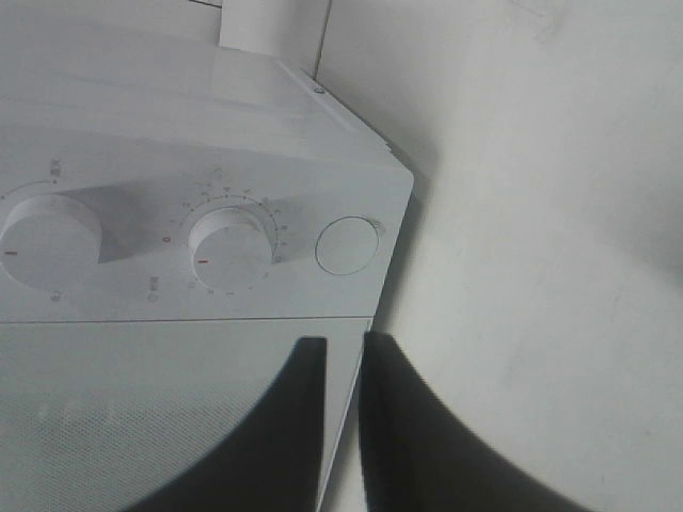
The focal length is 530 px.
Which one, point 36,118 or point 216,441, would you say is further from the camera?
point 216,441

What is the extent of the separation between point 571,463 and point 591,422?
0.019 m

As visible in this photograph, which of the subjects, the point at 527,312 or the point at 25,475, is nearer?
the point at 527,312

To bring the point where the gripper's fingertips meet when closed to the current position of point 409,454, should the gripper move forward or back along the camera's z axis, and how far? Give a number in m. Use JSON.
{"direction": "back", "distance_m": 0.048}

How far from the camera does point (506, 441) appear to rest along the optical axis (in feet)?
0.747

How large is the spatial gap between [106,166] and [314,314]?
132 millimetres

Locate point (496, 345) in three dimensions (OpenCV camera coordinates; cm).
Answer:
(6.9, 4.9, 23.6)

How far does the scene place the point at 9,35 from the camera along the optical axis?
33.7cm

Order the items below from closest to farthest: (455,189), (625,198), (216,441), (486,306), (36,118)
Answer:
(625,198) < (36,118) < (486,306) < (455,189) < (216,441)

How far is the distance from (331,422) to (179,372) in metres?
0.108

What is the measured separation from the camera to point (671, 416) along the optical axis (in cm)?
16.1

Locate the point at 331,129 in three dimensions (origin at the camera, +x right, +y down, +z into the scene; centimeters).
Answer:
(-0.6, -6.3, 31.8)

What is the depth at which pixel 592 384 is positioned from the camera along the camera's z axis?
7.42 inches

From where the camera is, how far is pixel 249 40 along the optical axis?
0.758 m

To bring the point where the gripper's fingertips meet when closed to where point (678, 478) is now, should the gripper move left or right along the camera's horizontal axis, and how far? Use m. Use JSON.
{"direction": "right", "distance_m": 0.099}

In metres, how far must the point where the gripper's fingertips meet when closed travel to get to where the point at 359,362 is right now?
0.211

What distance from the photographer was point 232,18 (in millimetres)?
895

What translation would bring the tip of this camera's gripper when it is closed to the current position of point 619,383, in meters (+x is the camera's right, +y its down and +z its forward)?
(0.092, 0.018, 0.058)

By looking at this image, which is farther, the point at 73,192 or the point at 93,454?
the point at 93,454

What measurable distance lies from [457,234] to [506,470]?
20.7 centimetres

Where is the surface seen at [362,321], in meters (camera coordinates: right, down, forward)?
(0.012, 0.050, 0.311)

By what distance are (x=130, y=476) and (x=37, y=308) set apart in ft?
0.398

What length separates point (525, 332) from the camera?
220 millimetres

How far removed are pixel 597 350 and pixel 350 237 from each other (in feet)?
0.433

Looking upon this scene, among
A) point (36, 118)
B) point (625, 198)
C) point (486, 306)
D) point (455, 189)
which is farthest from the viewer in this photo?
point (455, 189)

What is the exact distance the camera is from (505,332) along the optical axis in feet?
0.761

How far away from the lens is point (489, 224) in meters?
0.247
